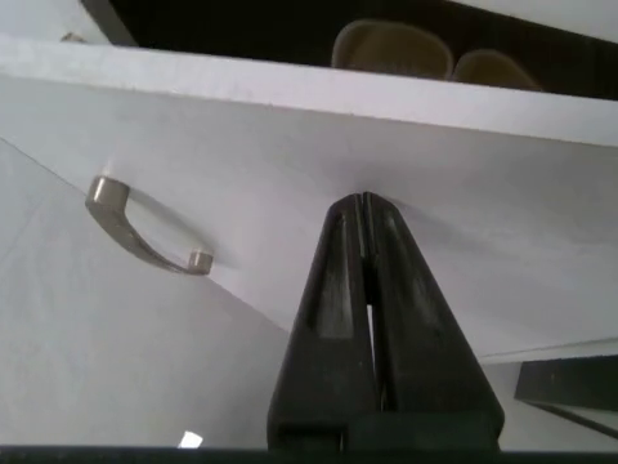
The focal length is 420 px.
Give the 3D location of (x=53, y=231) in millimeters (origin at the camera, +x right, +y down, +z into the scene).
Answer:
(-642, -2, 1106)

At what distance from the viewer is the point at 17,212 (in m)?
1.134

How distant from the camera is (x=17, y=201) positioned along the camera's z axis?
1.142m

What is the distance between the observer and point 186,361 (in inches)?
38.84

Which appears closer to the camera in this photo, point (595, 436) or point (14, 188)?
point (595, 436)

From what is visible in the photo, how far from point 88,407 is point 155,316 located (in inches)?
9.66

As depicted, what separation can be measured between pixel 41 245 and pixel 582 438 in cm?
131.9

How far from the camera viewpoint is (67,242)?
1093 millimetres

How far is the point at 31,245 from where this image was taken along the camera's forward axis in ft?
3.627

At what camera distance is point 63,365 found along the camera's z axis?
1.020 meters

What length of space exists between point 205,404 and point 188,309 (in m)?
0.214

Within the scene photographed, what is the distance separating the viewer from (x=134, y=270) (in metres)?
1.049

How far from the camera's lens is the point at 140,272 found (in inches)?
41.03

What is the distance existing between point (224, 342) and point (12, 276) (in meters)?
0.569

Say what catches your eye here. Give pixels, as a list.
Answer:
- metal handle (121,230)

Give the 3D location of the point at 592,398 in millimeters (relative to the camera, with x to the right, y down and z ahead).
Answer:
(398, 234, 571)
